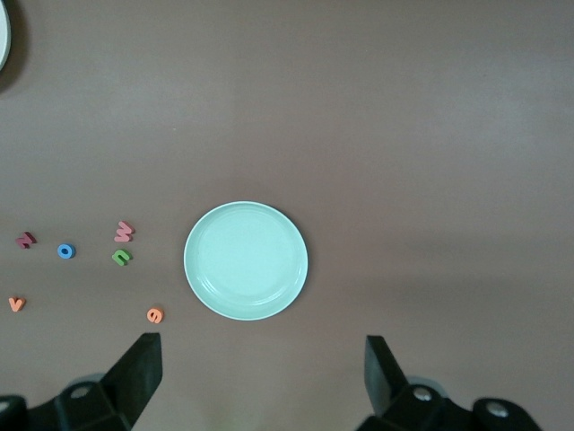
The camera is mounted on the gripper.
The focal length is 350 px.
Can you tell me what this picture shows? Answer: A turquoise round plate and several small colourful letter-shaped pieces lie on a plain greyish-brown surface, with dark gripper fingers at the bottom edge.
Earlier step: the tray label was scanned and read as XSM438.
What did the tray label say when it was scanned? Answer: The tray label read XSM438.
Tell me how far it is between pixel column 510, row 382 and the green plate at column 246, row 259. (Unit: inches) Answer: 20.1 in
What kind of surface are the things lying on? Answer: A plain greyish-brown flat surface
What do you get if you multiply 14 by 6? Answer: Multiplying 14 by 6 gives 84.
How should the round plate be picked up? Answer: Grip it gently by the rim
